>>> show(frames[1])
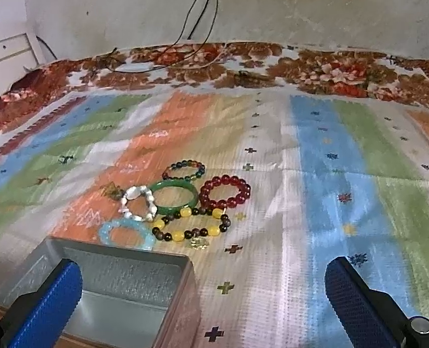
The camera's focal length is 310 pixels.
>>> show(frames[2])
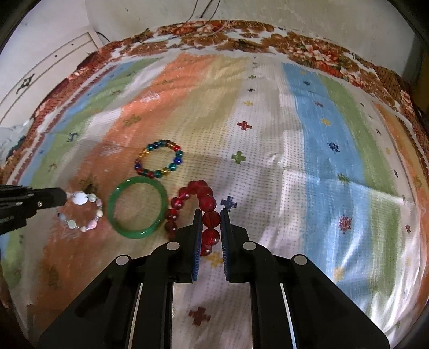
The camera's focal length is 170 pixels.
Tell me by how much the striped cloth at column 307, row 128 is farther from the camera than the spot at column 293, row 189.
0.048 m

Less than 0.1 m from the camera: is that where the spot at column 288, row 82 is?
no

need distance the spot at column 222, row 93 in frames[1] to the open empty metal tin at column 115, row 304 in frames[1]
0.669 m

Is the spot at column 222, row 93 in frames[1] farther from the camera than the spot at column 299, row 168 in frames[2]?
yes

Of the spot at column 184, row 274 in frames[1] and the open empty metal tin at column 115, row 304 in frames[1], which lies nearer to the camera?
the spot at column 184, row 274 in frames[1]

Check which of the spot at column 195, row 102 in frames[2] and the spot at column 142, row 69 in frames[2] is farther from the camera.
the spot at column 142, row 69 in frames[2]

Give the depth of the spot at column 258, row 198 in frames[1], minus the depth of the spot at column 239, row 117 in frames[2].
0.176 m

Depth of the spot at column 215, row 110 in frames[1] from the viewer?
0.705 m

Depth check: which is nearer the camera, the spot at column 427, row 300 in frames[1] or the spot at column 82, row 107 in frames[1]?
the spot at column 427, row 300 in frames[1]

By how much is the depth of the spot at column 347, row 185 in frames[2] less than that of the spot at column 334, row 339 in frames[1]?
0.053 m

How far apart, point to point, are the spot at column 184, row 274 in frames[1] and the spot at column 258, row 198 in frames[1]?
0.221 m

